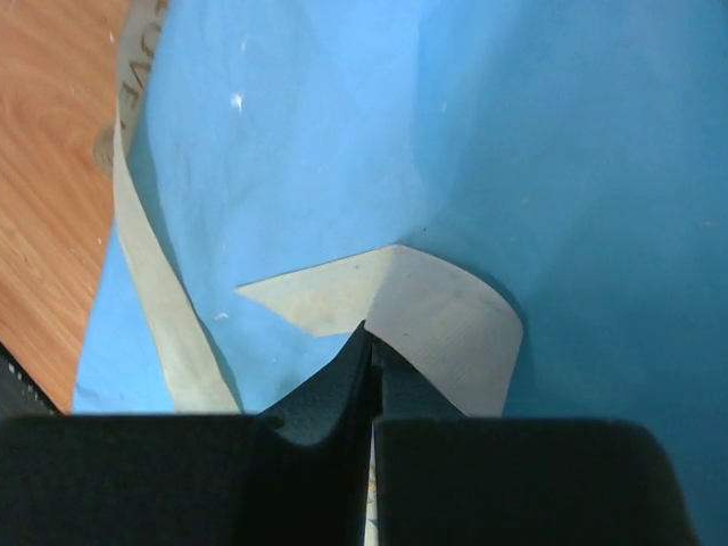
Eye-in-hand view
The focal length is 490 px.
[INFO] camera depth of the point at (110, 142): 24.6 centimeters.
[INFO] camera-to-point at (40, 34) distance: 25.0 centimeters.
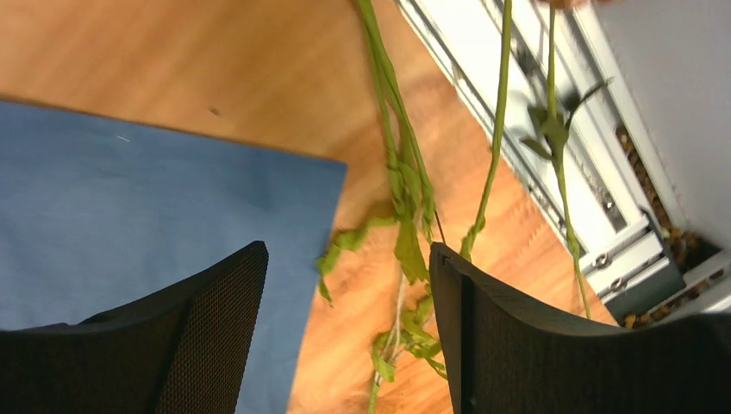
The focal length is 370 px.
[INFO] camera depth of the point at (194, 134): 14.8 centimeters.
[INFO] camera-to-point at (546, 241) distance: 20.2 centimeters.
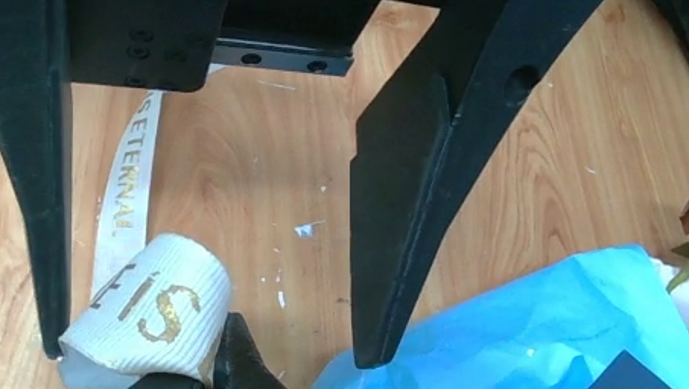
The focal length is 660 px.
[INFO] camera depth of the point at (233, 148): 35.8 centimeters.
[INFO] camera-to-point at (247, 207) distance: 34.3 centimeters.
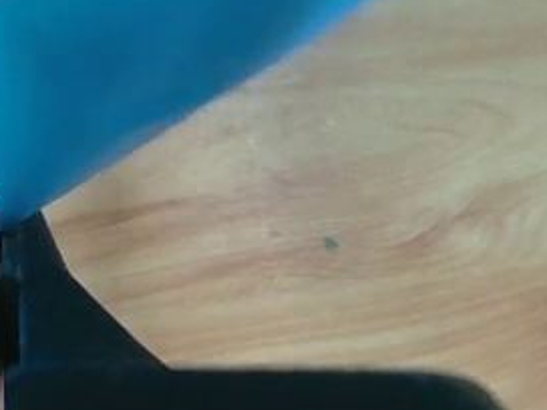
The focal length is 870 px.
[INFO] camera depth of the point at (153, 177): 20.0 centimeters.
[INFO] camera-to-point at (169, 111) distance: 19.4 centimeters.
